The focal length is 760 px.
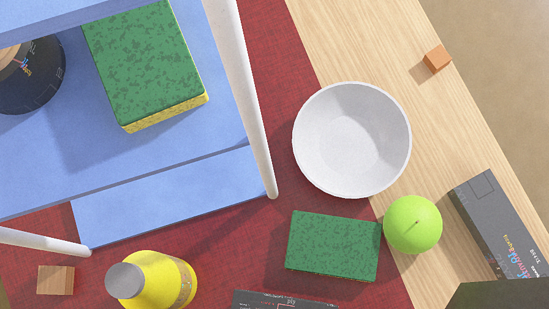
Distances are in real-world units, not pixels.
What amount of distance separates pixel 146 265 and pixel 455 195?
13.66 inches

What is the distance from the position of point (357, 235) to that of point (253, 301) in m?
0.19

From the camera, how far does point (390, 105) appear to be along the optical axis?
2.772 ft

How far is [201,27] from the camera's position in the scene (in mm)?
575

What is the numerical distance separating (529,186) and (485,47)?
27.8 cm

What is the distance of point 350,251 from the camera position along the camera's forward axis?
821 millimetres

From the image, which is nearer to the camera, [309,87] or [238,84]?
[238,84]

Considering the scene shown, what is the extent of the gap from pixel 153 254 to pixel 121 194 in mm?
165

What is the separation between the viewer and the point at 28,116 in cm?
56.7

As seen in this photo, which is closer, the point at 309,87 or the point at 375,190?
the point at 375,190

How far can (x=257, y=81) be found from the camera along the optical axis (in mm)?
887

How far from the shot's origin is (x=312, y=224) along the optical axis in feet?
2.71

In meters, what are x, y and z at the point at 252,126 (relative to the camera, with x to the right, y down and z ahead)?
(-0.014, -0.018, 0.488)

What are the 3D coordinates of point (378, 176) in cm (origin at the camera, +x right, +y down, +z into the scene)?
(11.6, 2.4, 84.7)

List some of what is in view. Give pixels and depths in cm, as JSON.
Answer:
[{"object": "bottle", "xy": [151, 281], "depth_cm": 66.2}, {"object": "block", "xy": [437, 59], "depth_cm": 86.2}, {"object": "sponge", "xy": [144, 65], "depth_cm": 53.9}, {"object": "cube", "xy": [55, 280], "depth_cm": 82.2}]

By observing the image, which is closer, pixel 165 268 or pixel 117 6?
pixel 117 6

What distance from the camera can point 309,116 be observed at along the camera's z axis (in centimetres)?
85.4

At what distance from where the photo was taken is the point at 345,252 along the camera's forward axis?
821 mm
